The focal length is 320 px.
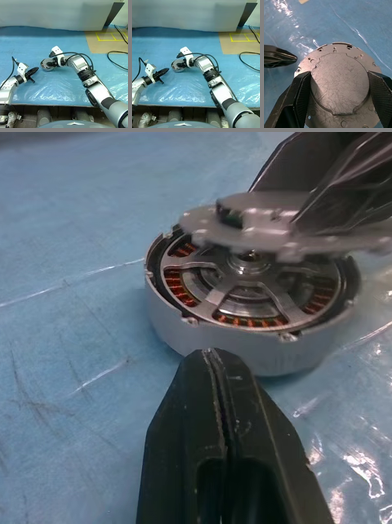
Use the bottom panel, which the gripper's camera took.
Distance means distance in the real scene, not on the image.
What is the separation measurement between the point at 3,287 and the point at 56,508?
13.0 cm

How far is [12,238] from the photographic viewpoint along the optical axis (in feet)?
0.707

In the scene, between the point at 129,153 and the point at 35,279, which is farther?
the point at 129,153

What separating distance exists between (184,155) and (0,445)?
1.117 feet

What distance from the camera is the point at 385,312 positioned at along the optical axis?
185mm

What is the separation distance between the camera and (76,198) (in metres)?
0.265

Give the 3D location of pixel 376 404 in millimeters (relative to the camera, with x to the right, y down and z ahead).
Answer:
(78, 33, 144)

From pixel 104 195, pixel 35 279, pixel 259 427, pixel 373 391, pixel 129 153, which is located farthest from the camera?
pixel 129 153

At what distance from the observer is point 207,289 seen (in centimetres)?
13.5

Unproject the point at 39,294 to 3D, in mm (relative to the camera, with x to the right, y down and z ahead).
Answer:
(-88, -19, 174)

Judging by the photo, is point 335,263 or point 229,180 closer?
point 335,263

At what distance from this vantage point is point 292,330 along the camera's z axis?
11.9 cm

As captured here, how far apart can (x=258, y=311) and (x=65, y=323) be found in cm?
9.7

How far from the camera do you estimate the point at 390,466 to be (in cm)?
12.4

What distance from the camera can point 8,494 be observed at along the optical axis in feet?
0.338

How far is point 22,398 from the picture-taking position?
0.419 feet

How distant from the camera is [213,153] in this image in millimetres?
361

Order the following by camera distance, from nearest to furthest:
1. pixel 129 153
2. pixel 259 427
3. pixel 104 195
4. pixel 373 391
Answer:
1. pixel 259 427
2. pixel 373 391
3. pixel 104 195
4. pixel 129 153

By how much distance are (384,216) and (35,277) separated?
0.176 m

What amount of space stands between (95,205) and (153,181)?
6.8cm

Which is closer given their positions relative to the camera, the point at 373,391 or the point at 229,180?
the point at 373,391

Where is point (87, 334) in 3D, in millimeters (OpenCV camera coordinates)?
(-54, 4, 155)

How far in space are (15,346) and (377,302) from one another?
19.6 cm
